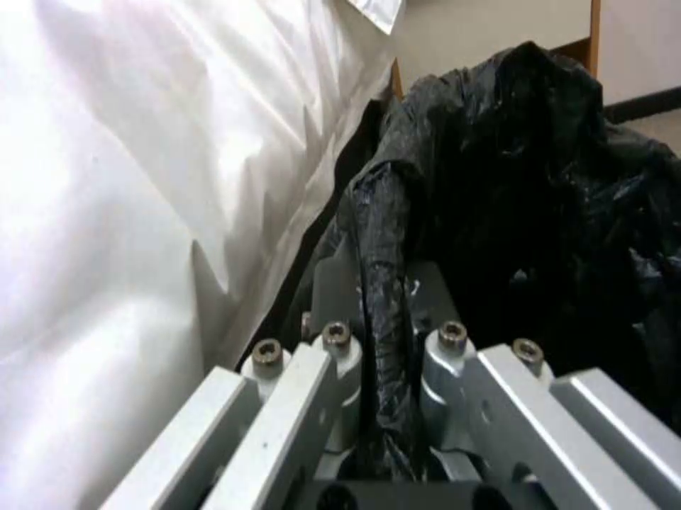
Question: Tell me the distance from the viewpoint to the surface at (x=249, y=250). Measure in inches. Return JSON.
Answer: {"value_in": 8.0}

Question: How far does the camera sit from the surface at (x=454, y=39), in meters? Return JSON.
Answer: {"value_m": 0.716}

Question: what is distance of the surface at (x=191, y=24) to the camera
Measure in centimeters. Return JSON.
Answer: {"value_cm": 20.4}

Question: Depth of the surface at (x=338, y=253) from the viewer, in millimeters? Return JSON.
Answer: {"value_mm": 131}

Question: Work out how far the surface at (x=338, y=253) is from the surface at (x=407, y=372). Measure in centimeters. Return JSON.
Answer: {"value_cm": 4.3}

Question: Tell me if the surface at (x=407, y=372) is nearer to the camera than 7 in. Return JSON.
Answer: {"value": true}

